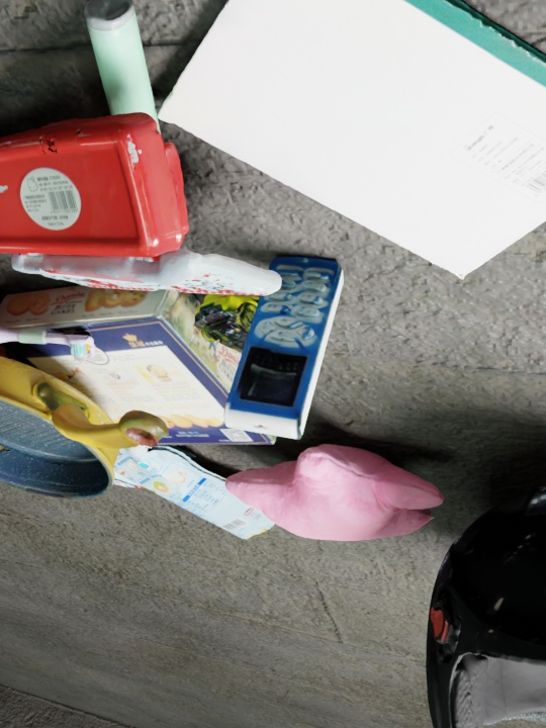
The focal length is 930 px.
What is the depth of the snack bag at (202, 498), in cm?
93.4
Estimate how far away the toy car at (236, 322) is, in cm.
66.7
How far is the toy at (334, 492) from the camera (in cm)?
81.6
